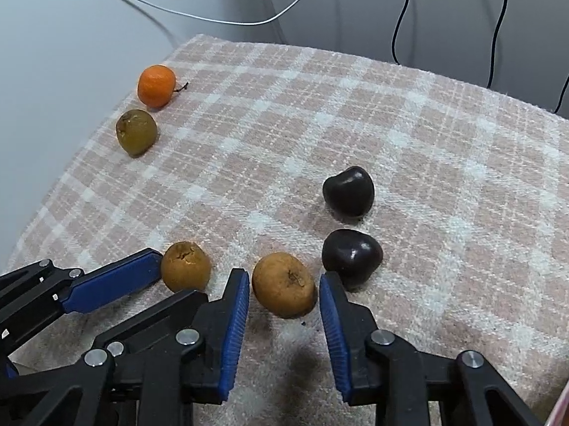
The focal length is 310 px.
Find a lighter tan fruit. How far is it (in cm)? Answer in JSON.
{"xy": [284, 285], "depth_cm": 12.0}
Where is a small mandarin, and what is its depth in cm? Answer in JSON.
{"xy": [157, 86], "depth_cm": 22.8}
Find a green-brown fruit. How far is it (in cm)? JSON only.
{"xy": [135, 131], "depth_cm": 20.6}
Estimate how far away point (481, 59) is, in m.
0.301
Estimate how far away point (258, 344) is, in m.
0.129
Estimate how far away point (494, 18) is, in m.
0.243
